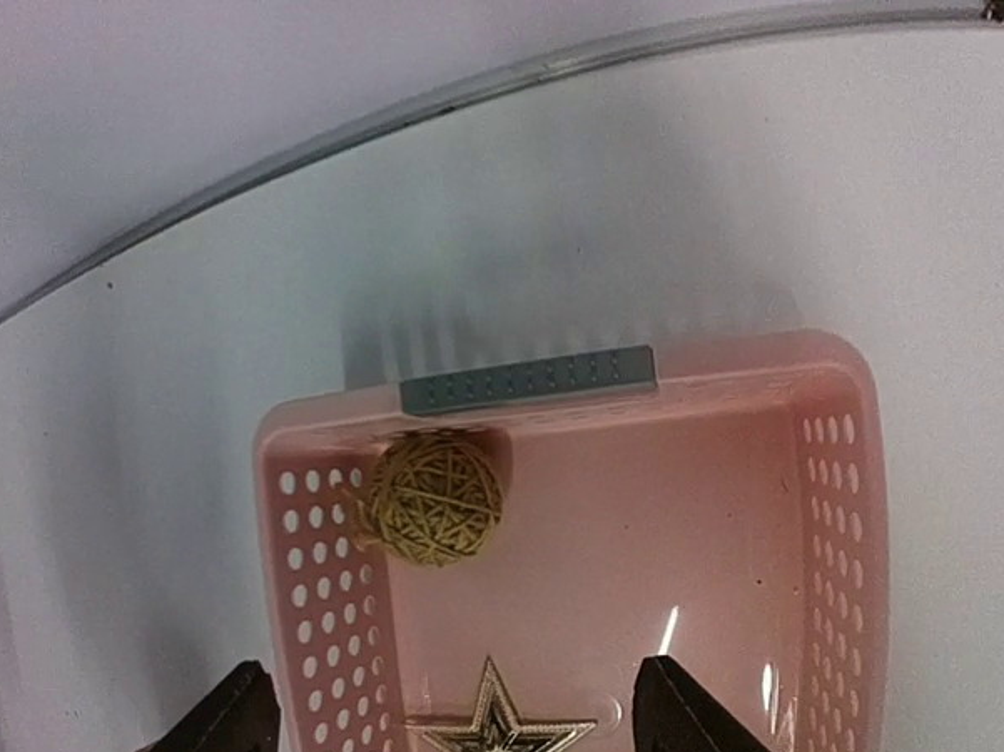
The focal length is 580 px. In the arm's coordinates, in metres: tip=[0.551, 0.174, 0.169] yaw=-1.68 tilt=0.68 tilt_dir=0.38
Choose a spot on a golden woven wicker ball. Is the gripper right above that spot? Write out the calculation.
Golden woven wicker ball: pixel (433, 497)
Spot straight below the gripper: (585, 563)
Gap right in the image ≈ -0.049 m
Gap up in the image ≈ 0.032 m
Image right, in the arm's axes = (cos(yaw), sin(yaw)) = (cos(-1.68), sin(-1.68)) = (-0.109, -0.994)
Image up, in the arm's axes = (-sin(yaw), cos(yaw)) = (0.994, -0.109)
Move = gap right * image right + gap up * image up = -0.049 * (-0.109, -0.994) + 0.032 * (0.994, -0.109) = (0.037, 0.045) m
Goal = tip + move = (0.551, 0.174) + (0.037, 0.045) = (0.588, 0.219) m
Length of the move = sqrt(0.037^2 + 0.045^2) = 0.058 m
Lined up (within 0.02 m)? 0.058 >= 0.02, so no
